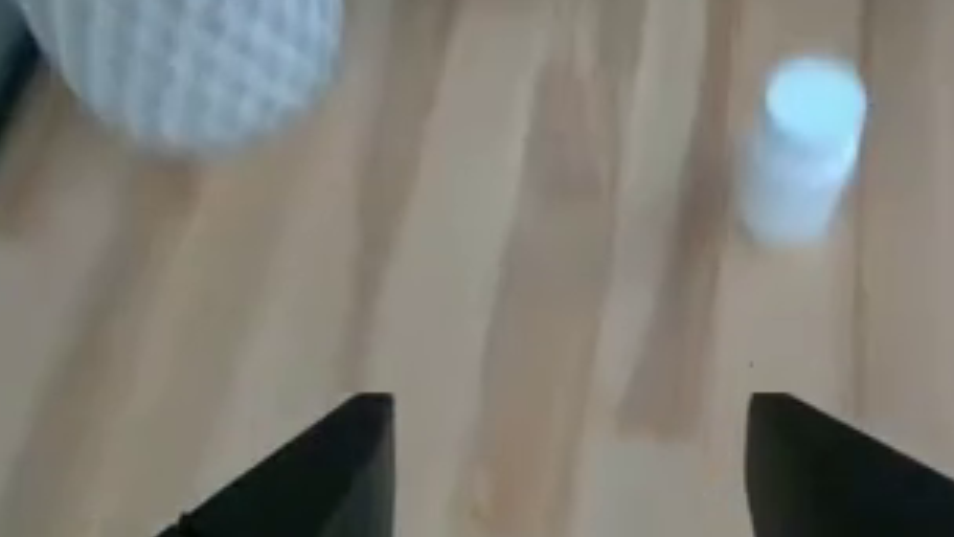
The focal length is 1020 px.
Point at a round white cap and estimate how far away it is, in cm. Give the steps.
Position in the image: (811, 86)
Edges: (767, 105), (864, 105)
Apparent span = 864 - 767 = 97 px
True span ≈ 3.4 cm
Distance = focal length × true span / apparent span = 1020 × 3.4 / 97 = 35.8 cm
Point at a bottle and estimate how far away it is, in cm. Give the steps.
Position in the image: (798, 158)
Edges: (752, 133), (852, 170)
Apparent span = √((852 - 752)² + (170 - 133)²) = 107 px
True span ≈ 3.9 cm
Distance = focal length × true span / apparent span = 1020 × 3.9 / 107 = 37.2 cm
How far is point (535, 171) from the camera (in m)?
0.44
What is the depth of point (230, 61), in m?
0.40
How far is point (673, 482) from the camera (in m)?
0.37
